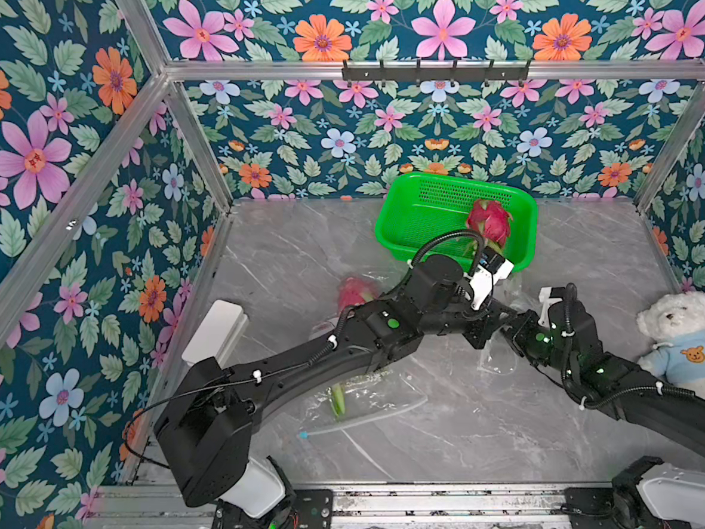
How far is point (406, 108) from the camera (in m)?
1.042
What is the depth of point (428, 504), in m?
0.764
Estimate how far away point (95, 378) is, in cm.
78.4
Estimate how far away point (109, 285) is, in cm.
82.2
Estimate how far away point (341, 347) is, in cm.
52.5
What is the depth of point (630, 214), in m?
1.210
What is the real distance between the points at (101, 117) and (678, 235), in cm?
129.6
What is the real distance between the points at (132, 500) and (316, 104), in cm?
86.6
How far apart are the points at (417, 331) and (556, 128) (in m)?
0.722
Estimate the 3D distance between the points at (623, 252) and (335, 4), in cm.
88.6
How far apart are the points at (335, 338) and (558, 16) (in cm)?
76.7
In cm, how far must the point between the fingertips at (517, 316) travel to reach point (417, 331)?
21.1
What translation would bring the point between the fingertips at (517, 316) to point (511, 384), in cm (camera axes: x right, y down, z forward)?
2.8, 16.9, 17.1
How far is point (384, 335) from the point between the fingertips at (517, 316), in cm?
26.7
